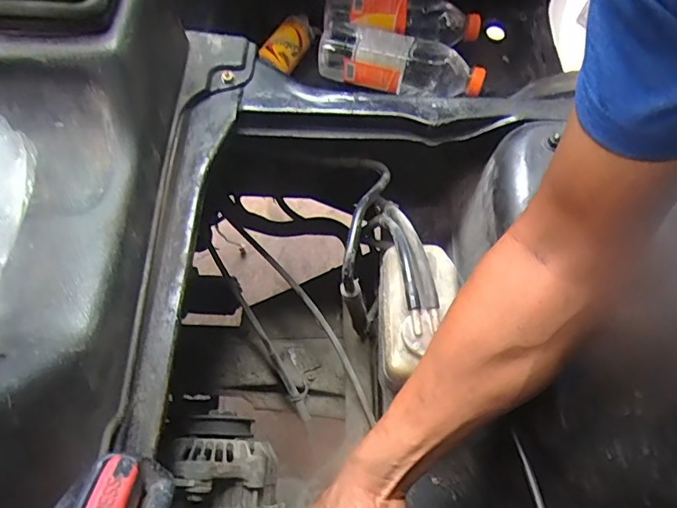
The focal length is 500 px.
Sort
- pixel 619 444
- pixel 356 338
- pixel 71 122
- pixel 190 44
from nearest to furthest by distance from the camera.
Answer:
pixel 71 122 → pixel 619 444 → pixel 190 44 → pixel 356 338

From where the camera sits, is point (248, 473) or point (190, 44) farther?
point (190, 44)

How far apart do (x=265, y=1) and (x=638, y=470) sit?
0.796 meters

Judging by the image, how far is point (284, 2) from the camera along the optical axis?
2.713 ft

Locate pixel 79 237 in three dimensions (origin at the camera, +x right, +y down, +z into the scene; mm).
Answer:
(-179, -11, 347)

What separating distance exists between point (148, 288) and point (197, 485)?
152 millimetres

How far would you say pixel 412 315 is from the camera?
0.467m

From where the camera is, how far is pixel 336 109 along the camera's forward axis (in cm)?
47.5

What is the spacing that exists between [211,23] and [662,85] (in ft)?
2.233

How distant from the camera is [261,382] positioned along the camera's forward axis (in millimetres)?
682

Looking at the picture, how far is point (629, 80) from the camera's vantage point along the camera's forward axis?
0.261m

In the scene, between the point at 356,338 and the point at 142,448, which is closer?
the point at 142,448

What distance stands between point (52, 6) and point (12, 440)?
0.905ft

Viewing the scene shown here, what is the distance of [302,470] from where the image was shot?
3.323 feet

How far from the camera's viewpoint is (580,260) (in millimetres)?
338

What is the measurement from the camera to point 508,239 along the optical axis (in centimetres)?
37.6

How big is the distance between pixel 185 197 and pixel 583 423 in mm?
389

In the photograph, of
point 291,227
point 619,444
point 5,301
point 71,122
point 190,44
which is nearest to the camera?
point 5,301

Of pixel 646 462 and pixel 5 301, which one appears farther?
pixel 646 462

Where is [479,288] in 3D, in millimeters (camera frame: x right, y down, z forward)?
(109, 27, 389)

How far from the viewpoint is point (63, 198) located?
365mm

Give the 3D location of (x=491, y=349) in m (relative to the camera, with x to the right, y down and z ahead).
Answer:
(0.114, 0.071, 0.374)

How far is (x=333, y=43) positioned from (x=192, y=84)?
0.357 m
